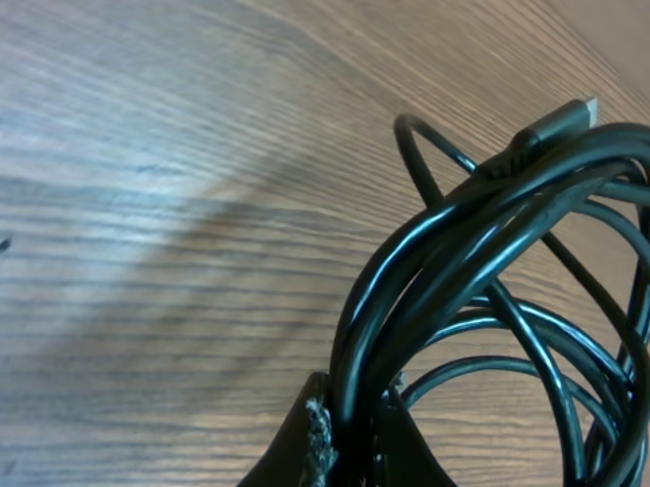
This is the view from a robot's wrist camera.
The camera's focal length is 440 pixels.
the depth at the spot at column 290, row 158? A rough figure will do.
I'd estimate 26 cm.

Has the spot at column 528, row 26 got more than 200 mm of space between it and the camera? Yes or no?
yes

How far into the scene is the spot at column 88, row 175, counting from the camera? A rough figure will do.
Somewhere near 21 cm.

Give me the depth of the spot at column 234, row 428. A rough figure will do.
The depth is 24 cm.

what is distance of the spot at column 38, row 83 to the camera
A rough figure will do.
I'd estimate 20 cm.

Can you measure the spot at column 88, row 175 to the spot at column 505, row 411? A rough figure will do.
The distance is about 35 cm.

